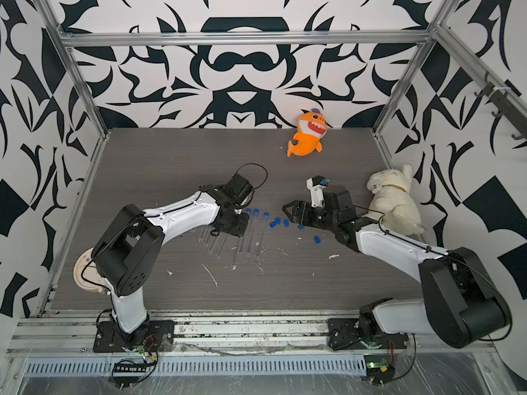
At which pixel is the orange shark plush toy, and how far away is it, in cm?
(312, 126), 114.2 cm
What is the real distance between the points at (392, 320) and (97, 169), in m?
1.048
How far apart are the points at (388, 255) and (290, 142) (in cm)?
62.9
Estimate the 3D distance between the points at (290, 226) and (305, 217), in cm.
16.0
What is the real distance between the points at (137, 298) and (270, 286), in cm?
40.7
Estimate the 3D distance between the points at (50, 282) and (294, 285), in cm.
73.8
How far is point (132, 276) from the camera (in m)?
0.467
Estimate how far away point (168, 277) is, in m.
0.855
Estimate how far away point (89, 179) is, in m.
1.143
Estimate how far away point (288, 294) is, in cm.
82.1
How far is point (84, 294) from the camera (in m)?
0.817
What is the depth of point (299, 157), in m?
1.137
